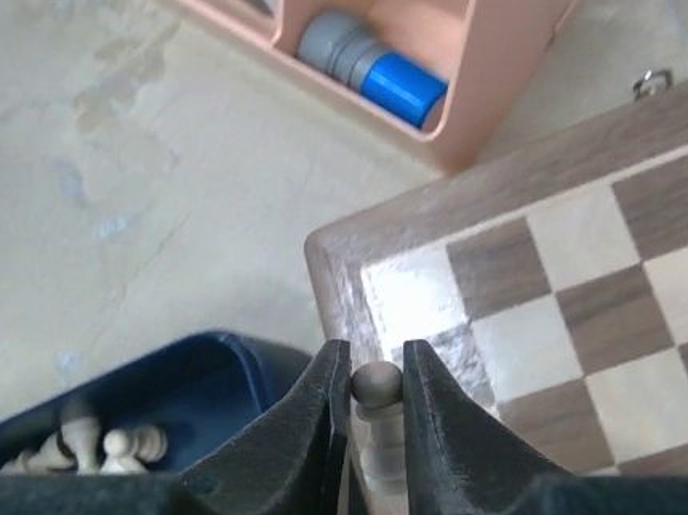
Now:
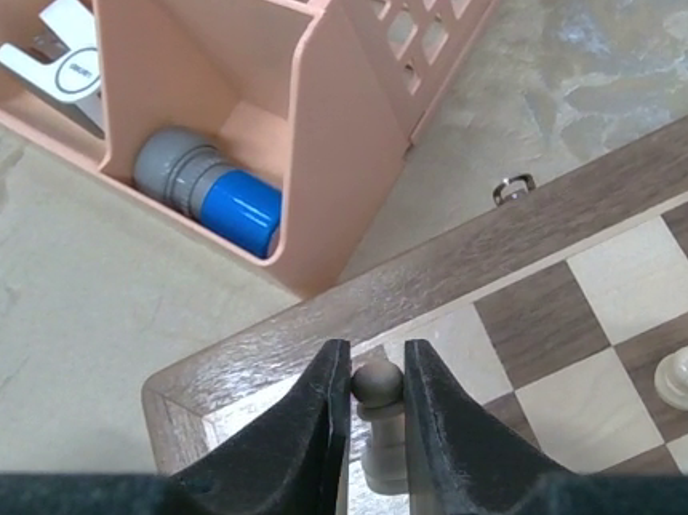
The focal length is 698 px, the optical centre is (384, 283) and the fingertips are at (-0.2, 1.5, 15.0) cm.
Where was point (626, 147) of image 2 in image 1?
out of view
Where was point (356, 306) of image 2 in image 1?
[500, 181]
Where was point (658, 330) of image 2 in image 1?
out of view
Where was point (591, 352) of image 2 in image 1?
out of view
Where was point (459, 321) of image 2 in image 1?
[596, 200]
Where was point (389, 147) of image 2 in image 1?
[536, 38]
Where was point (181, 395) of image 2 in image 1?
[340, 251]
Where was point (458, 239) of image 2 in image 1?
[599, 127]
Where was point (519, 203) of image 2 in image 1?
[658, 98]
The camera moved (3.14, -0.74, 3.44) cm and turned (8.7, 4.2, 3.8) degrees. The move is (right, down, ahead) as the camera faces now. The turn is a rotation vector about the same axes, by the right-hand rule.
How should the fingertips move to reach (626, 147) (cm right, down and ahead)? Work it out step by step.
Same point in image 1: out of view, so can't triangulate
Estimated depth ≈ 21.5 cm
Right of the camera = (x - centre x) * depth / focal length = (626 - 384) * 21.5 / 698 = 7.5 cm
Down from the camera = (y - centre y) * depth / focal length = (147 - 283) * 21.5 / 698 = -4.2 cm
Offset = (right, down, depth) - fingertips = (7.5, -4.2, 21.5) - (-0.2, 1.5, 15.0) = (7.7, -5.7, 6.5) cm
Between the fingers? no
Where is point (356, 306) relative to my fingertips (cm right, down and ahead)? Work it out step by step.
Same point in image 1: (500, 181)
Lens distortion: small
Corrected for the turn = (500, 181) rotated by (-8.7, -4.2, -3.8) degrees = (444, 282)
Disparity in x = 444 - 356 = 88 px
Pixels from centre = 444 - 384 = 60 px
Depth = (focal length * move right - pixels from centre * move ahead) / disparity = (698 * 3.14 - 60 * 3.44) / 88 = (2191.72 - 206.4) / 88 = 1985.32 / 88 = 22.6 cm
Right of the camera = (x - centre x) * depth / focal length = (356 - 384) * 22.6 / 698 = -0.9 cm
Down from the camera = (y - centre y) * depth / focal length = (306 - 283) * 22.6 / 698 = 0.7 cm
Offset = (right, down, depth) - fingertips = (-0.9, 0.7, 22.6) - (-0.2, 1.5, 15.0) = (-0.7, -0.8, 7.6) cm
Between the fingers? no
